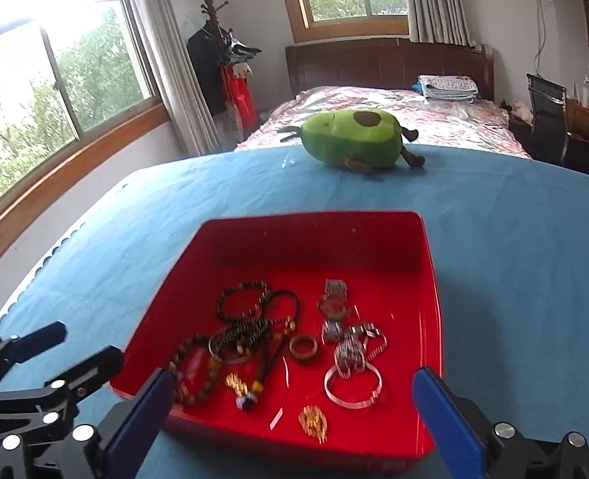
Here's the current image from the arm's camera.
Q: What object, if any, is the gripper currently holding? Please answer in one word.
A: Nothing
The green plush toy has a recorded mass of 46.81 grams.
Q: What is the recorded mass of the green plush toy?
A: 46.81 grams
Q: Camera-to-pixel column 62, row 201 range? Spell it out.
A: One hundred seventeen centimetres.
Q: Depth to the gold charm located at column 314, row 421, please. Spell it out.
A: Twenty centimetres.
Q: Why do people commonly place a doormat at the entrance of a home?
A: A doormat allows people to wipe dirt and moisture from their shoes before entering.
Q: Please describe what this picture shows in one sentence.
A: The picture shows an open red container holding assorted jewellery on a blue surface, with a green plush toy behind it, gripper fingers in the foreground and a bed in the background.
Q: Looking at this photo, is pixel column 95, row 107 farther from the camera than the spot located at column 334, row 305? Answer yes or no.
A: Yes.
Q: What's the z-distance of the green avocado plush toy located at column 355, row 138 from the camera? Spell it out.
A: Forty-seven centimetres.
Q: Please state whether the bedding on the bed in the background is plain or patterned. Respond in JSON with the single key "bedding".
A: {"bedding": "patterned"}
